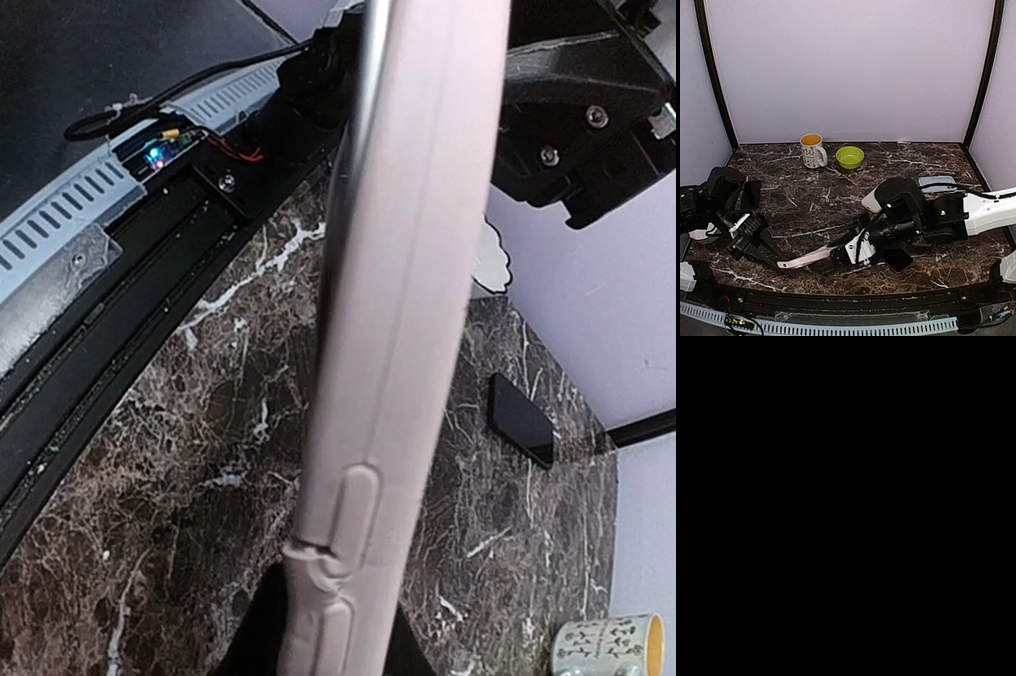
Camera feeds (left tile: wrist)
- Is the black slab near <521, 419> or is the case near <406, 267> the farther one from the camera?
- I think the black slab.
- Can you tell how far the point at <507, 618> is from the camera? A rough figure will do.
- I'd estimate 40 cm.
- How far from the point at <507, 618> is the case near <406, 267>? A rough figure will do.
- About 49 cm apart.
- For this image, determine the depth of the point at <227, 521>. A rough figure will do.
- Roughly 27 cm from the viewpoint.
- The point at <628, 281> or the point at <543, 64>: which one is nearer the camera?
- The point at <543, 64> is closer.
- Camera-to-point at <178, 624> range? A rough figure will do.
- It's 7 cm away.
- I need to know which of the point at <364, 306> and the point at <653, 310> is farther from the camera.
- That would be the point at <653, 310>.
